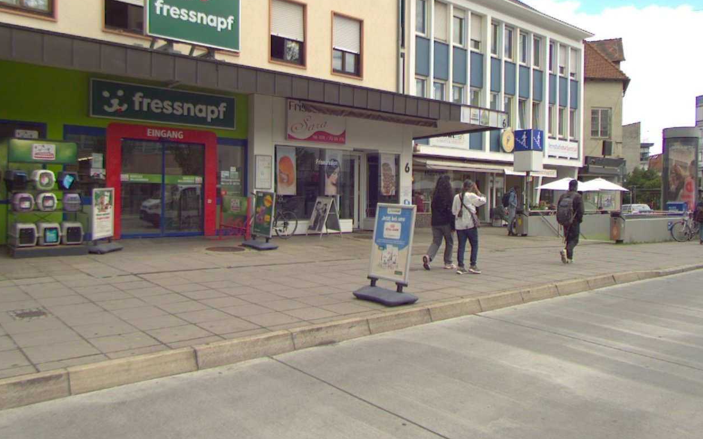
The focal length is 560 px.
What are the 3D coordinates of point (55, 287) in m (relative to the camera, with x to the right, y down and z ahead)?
(-3.74, 0.83, 6.96)

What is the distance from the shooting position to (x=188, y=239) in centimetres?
1262

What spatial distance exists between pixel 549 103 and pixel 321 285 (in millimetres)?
23923

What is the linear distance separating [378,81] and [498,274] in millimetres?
9071

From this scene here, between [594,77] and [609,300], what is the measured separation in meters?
29.6

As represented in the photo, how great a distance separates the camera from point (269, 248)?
38.0 ft

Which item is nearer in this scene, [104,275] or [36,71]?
[104,275]

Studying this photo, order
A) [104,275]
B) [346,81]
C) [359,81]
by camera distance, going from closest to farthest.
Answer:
[104,275], [346,81], [359,81]

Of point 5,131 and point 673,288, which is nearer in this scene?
point 673,288

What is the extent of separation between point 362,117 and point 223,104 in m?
4.40

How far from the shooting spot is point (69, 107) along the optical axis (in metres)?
11.1

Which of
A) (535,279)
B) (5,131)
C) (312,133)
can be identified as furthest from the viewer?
(312,133)

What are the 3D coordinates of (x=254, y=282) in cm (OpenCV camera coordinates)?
(-135, 84, 775)

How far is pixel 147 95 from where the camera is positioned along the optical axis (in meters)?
12.0

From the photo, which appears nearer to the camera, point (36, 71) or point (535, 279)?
point (535, 279)

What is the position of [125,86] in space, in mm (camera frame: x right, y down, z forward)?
(-4817, -2728, 11672)

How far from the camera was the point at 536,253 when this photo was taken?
43.1 feet

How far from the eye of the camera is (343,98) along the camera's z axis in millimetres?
13187

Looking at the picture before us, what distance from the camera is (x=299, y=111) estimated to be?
14452 mm

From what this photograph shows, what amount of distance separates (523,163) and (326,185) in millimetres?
8743

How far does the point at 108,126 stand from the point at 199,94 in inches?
86.5

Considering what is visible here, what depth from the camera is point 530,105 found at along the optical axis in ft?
90.7

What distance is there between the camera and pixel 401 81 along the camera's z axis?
1749 cm
